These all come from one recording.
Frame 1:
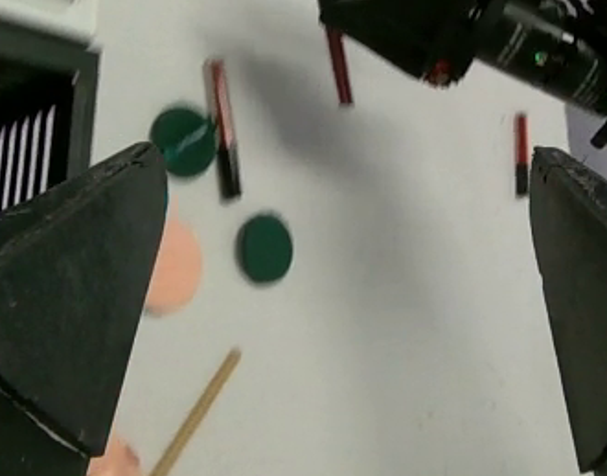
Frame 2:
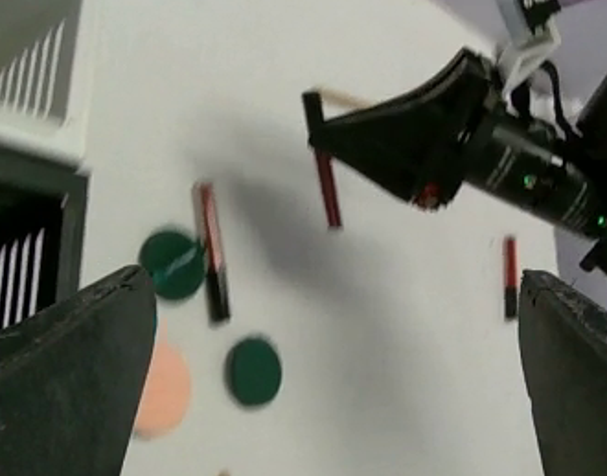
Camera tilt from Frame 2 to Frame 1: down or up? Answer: Down.
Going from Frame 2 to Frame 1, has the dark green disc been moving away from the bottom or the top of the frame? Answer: The bottom.
